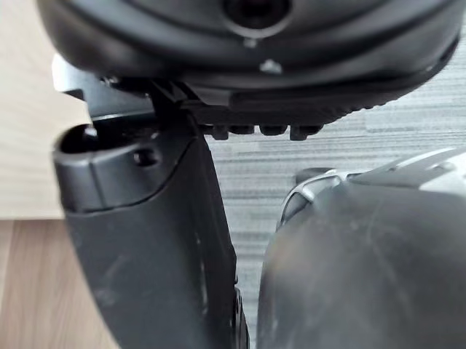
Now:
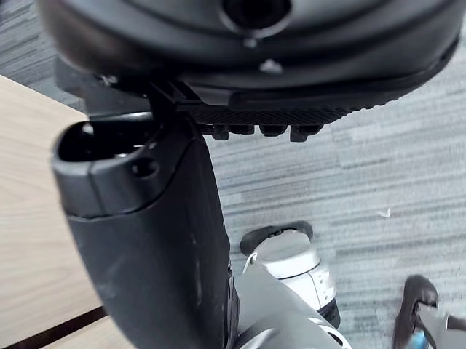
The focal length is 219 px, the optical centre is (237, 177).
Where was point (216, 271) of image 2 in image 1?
on the gripper
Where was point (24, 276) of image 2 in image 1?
[29, 151]
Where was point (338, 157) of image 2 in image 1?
[365, 118]
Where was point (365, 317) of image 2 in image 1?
hidden
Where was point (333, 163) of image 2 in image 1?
[360, 123]
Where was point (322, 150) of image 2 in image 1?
hidden
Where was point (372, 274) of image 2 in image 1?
hidden
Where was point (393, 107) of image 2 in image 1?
hidden
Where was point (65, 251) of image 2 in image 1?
hidden
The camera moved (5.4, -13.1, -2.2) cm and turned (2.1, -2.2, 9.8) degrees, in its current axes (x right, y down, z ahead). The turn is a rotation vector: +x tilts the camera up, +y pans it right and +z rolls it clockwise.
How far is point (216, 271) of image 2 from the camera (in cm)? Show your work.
Match in image 1: it moves with the camera, so can't triangulate
Depth ≈ 7.7 cm
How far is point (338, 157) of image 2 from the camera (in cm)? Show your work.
Match in image 1: (365, 118)
Lens distortion: small
Without the rotation = (365, 118) rotated by (-2.1, 2.2, -9.8) degrees = (364, 103)
Shift in y = 103 − 157 = -54 px
Pixels from centre = 103 − 177 = -74 px
Depth = (focal length × move down − pixels from centre × move ahead) ÷ shift = (219 × (-13.1) − (-74) × (-2.2)) ÷ (-54) = (-2868.9 − 162.8) ÷ (-54) = -3031.7 ÷ (-54) = 56.1 cm
